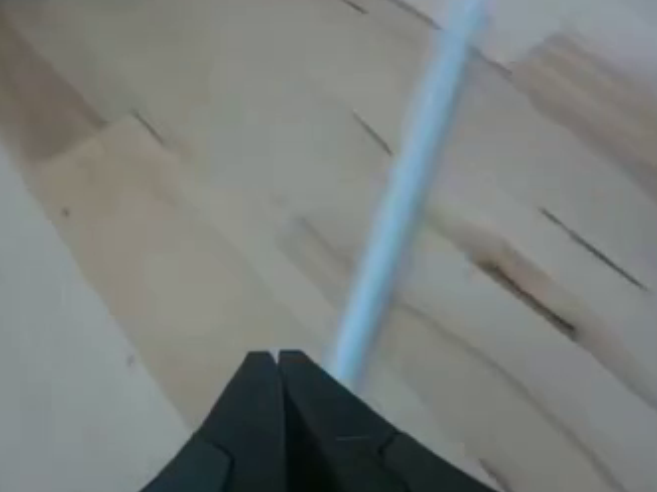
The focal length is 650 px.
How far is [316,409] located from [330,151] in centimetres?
10.6

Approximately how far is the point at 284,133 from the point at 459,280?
0.205 feet

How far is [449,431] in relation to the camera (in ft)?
0.45

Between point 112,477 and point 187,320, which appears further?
point 187,320

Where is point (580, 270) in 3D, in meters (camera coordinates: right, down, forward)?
(0.056, 0.006, 0.158)

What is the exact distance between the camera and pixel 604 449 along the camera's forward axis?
0.14m

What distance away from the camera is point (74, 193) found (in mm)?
168

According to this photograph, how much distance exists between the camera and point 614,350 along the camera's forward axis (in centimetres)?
14.7

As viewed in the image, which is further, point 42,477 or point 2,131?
point 2,131

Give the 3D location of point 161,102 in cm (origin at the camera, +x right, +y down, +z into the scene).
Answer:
(-5.0, -4.3, 18.8)

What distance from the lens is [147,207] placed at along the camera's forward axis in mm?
166

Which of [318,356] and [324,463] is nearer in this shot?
[324,463]

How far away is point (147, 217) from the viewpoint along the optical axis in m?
0.16

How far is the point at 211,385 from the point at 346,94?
94 millimetres

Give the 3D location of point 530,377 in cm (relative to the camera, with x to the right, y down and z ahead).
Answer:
(4.1, 2.8, 14.3)

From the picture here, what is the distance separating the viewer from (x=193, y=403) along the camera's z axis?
0.448 ft

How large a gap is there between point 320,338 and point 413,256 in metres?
0.03

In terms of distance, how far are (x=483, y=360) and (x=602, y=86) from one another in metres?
0.09

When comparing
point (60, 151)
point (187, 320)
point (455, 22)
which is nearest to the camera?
point (187, 320)

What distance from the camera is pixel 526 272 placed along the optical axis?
0.16 m

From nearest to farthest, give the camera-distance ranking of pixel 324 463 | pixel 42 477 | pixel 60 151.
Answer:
pixel 324 463, pixel 42 477, pixel 60 151

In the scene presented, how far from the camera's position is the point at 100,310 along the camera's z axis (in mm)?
149

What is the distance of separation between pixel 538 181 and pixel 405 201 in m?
0.03
